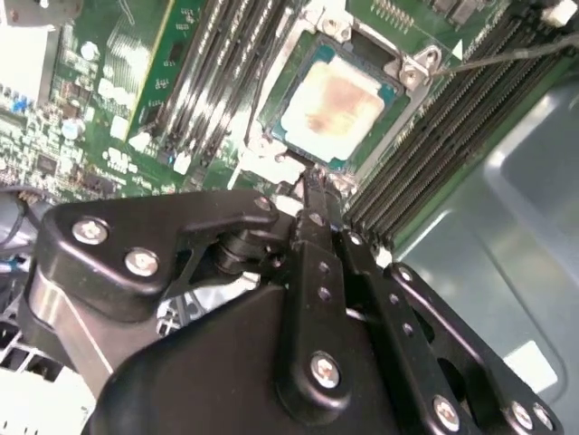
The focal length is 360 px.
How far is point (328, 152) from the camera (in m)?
0.20
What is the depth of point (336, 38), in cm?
16.9
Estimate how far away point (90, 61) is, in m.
0.18
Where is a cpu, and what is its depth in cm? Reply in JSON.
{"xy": [336, 101], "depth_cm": 18.1}
